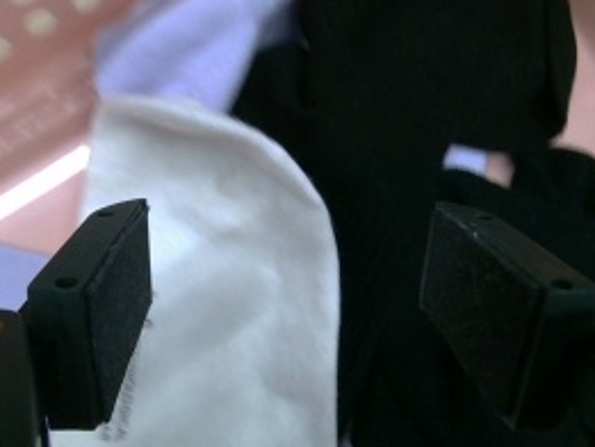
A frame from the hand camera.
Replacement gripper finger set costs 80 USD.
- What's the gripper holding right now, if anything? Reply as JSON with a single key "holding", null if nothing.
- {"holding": null}
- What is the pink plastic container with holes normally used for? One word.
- Storage
- Compute the depth of the spot located at x=229, y=340 in camera coordinates.
- I'd say 14.2 cm.
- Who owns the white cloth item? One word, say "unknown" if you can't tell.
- Unknown
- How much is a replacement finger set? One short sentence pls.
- A replacement gripper finger set costs 80 USD.
